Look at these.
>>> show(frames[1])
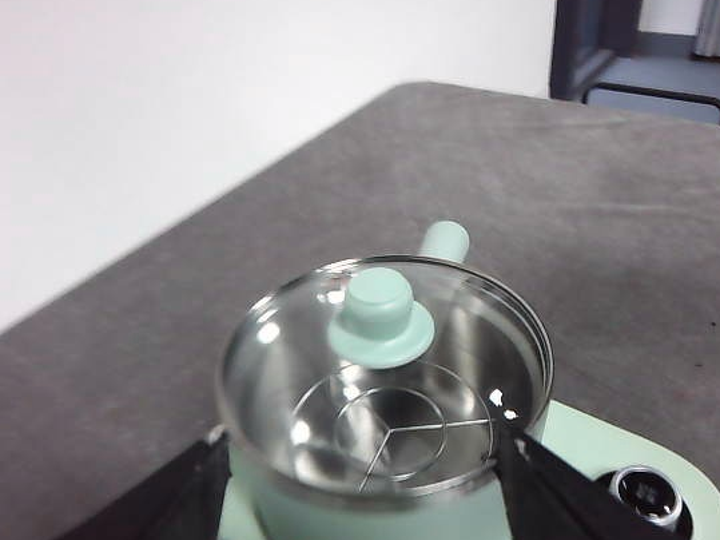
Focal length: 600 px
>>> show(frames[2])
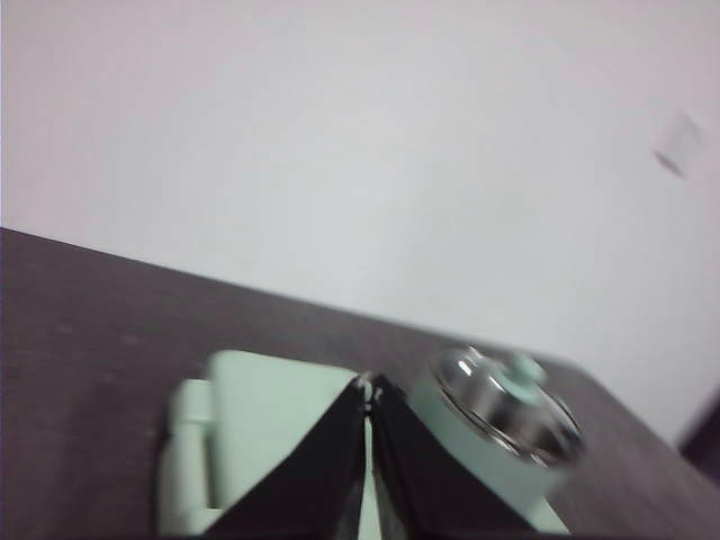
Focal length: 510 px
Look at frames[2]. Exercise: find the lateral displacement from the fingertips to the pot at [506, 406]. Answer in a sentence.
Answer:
With respect to the gripper tips, the lateral displacement of the pot at [506, 406] is 13.2 cm right.
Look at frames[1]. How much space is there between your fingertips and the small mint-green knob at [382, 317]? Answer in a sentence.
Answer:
The small mint-green knob at [382, 317] lies roughly 14.2 cm from the fingertips.
